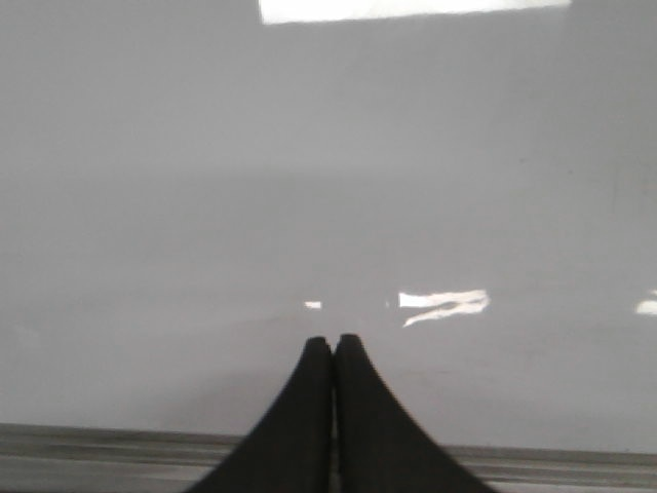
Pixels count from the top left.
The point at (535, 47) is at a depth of 14.7 centimetres.
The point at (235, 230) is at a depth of 15.0 centimetres.
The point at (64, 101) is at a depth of 15.5 centimetres.
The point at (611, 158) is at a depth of 14.4 centimetres.
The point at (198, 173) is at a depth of 15.2 centimetres.
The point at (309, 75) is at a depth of 15.1 centimetres.
